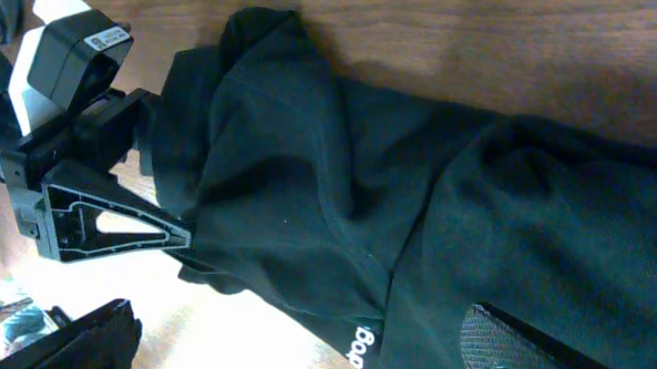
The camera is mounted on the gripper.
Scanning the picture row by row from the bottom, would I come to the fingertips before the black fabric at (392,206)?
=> Yes.
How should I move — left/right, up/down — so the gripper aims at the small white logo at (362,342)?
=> 35 millimetres to the right, then 90 millimetres down.
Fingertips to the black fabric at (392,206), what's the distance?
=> 87 millimetres.
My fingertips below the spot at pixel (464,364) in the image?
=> No.
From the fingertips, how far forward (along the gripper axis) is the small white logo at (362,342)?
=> 73 millimetres.
